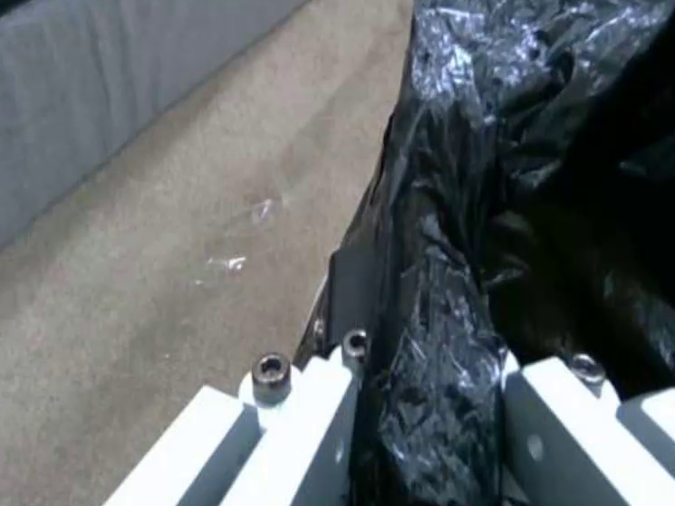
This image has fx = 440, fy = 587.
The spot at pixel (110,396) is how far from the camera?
42.3 centimetres.
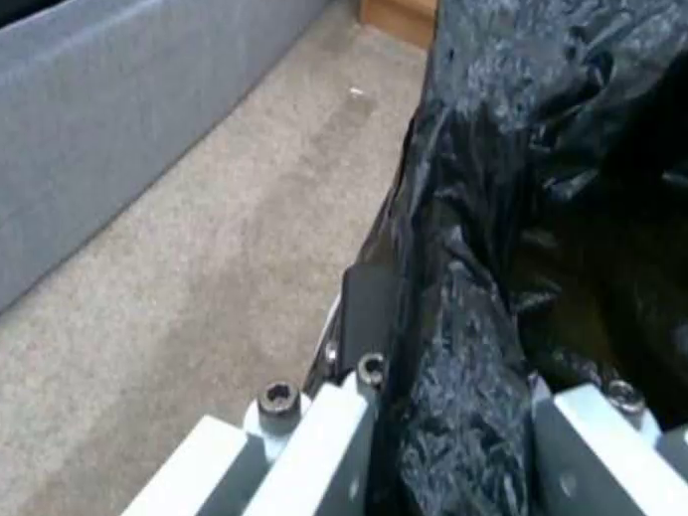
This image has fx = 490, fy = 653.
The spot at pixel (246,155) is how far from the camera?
67.2 centimetres.
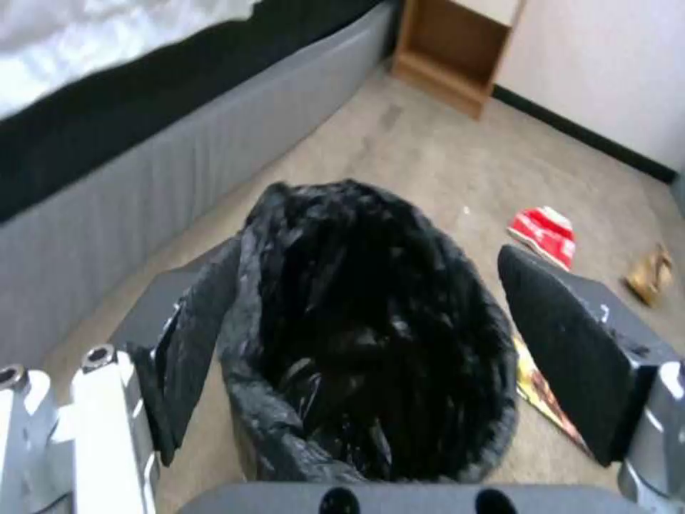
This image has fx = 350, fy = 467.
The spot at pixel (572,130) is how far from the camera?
156.8 centimetres.
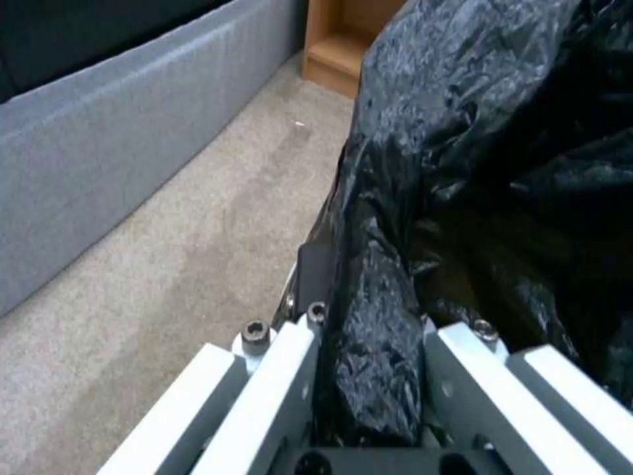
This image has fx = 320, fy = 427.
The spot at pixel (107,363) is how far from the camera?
40.5 centimetres.
